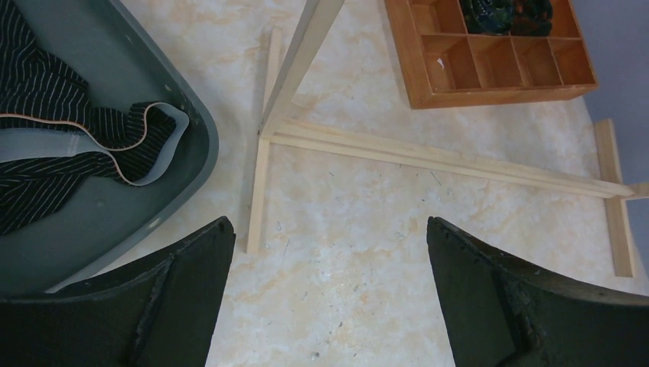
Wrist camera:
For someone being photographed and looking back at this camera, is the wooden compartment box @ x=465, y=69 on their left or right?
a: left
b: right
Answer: a
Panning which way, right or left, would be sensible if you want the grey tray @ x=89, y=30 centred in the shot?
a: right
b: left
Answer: b
